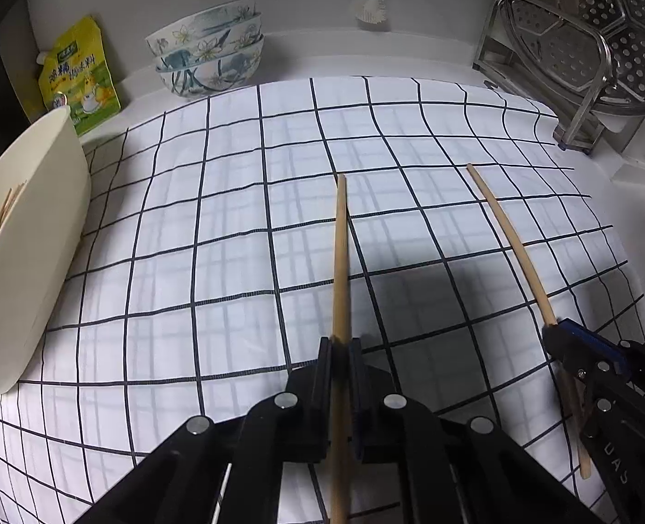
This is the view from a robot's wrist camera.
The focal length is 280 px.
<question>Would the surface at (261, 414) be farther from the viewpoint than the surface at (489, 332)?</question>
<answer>No</answer>
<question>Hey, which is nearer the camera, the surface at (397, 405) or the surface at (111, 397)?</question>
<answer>The surface at (397, 405), by the look of it.</answer>
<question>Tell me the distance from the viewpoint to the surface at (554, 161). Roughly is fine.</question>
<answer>208 mm from the camera.</answer>
